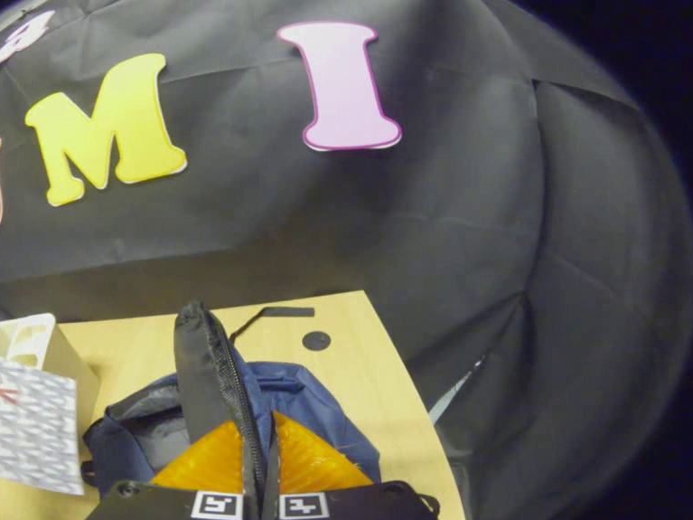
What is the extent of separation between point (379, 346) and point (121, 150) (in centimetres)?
65.7

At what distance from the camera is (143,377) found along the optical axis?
431mm

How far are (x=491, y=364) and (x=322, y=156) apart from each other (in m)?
0.767

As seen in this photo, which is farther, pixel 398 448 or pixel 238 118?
pixel 238 118

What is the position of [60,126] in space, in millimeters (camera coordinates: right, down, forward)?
(-530, -370, 340)

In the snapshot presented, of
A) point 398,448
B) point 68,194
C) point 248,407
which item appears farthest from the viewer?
point 68,194

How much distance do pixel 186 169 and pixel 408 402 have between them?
23.40 inches

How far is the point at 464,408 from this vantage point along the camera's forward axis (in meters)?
0.840

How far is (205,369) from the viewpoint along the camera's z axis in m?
0.138

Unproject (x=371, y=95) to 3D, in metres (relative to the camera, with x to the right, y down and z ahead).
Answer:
(0.071, -0.334, 0.463)

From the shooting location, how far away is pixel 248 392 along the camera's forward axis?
12.3cm

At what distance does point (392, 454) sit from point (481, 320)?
514 mm

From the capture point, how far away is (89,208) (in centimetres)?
44.9

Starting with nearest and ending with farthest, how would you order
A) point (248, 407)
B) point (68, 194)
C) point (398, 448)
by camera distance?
point (248, 407) < point (398, 448) < point (68, 194)

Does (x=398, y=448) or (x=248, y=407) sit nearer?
(x=248, y=407)

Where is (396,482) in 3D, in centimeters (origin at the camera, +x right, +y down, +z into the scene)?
(2.2, 7.2, 6.5)

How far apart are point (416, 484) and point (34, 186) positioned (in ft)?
3.208

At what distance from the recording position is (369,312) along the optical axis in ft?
2.110

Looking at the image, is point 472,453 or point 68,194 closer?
point 68,194

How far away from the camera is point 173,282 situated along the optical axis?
0.568 metres

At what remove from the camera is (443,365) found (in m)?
0.817

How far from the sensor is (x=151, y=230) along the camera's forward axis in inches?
19.76

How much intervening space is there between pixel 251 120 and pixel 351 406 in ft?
1.841
